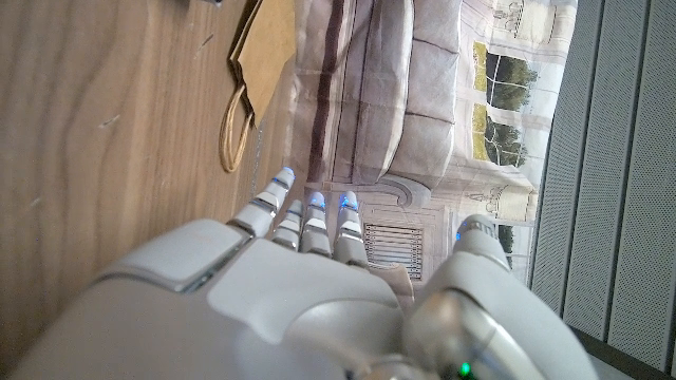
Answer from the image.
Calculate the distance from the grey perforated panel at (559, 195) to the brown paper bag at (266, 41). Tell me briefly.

I get 165.7 cm.

